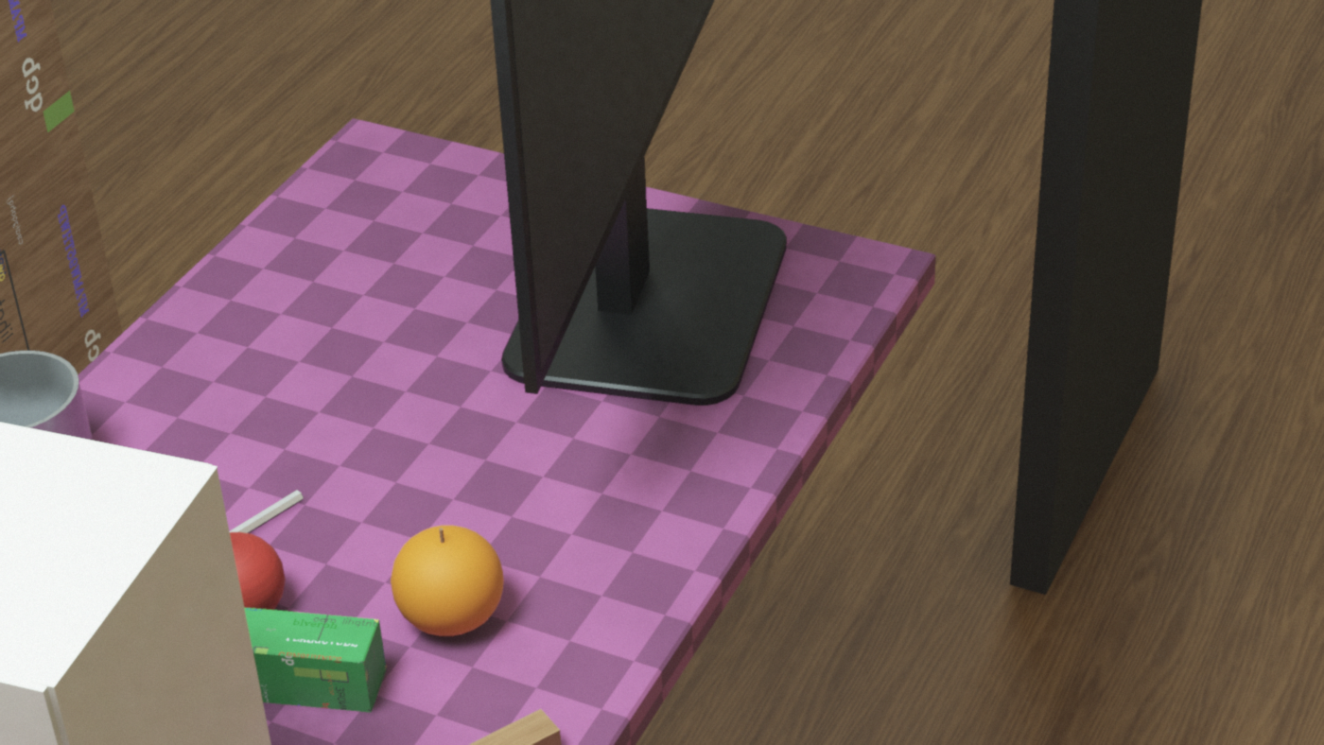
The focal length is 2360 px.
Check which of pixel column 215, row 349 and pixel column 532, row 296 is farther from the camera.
pixel column 215, row 349
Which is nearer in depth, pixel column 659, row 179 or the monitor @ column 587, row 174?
the monitor @ column 587, row 174
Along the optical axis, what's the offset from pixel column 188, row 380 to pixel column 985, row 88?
1.97 meters
